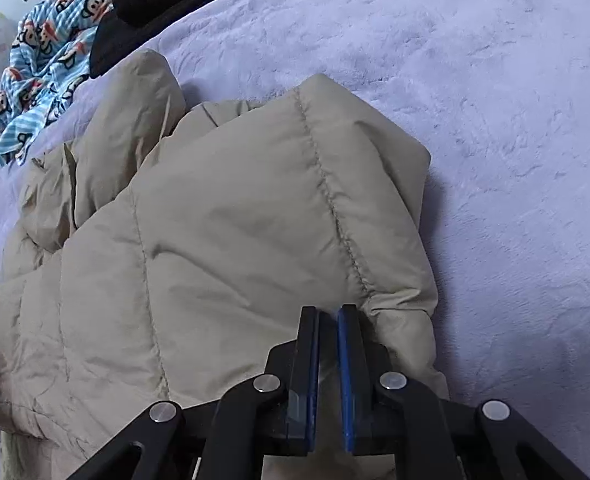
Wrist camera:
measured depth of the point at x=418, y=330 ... 104 millimeters
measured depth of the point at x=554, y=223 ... 115 millimeters
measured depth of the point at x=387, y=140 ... 123 millimeters
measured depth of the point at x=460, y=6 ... 178 millimeters
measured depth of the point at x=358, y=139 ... 119 millimeters
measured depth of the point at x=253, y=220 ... 123 millimeters
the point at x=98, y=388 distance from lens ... 144 millimeters
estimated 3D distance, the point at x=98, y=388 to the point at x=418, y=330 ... 159 millimeters
